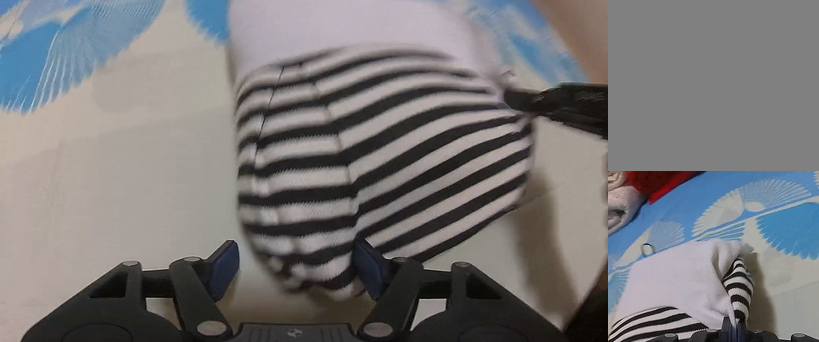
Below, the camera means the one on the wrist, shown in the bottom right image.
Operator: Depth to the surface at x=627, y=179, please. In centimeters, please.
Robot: 79.4 cm.
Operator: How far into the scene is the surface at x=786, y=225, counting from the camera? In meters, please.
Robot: The depth is 0.315 m.
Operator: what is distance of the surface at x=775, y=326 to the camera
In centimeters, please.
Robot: 21.1 cm or so.
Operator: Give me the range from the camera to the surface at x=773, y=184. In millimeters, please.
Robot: 423 mm, roughly.
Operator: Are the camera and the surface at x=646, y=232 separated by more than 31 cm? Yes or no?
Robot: yes
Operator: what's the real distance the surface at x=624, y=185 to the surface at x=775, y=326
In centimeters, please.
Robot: 88.4 cm or so.
